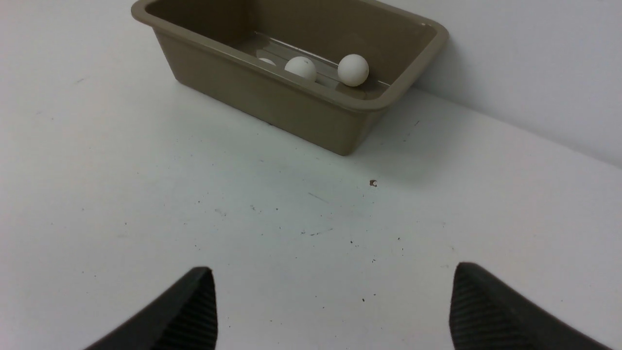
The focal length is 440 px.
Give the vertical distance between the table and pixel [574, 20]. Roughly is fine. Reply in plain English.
Pixel [574, 20] is 5 in above the table.
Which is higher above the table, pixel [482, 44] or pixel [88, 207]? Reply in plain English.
Of pixel [482, 44] and pixel [88, 207], pixel [482, 44] is higher.
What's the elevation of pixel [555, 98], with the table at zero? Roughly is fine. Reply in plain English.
Measured up from the table, pixel [555, 98] is at 2 in.
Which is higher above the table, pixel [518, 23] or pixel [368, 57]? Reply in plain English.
Of pixel [518, 23] and pixel [368, 57], pixel [518, 23] is higher.
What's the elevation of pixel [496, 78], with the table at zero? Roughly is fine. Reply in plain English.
Relative to the table, the height of pixel [496, 78] is 2 in.
